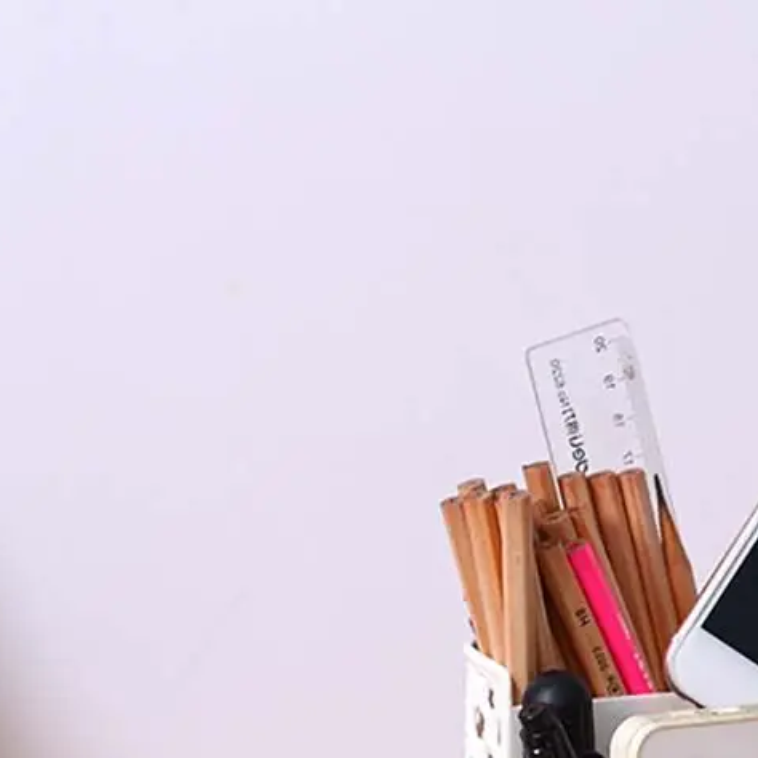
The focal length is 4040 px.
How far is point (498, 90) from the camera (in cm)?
134.0
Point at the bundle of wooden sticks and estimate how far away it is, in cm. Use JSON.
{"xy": [571, 576], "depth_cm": 98.9}
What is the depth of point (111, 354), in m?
1.352
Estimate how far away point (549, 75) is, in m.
1.342
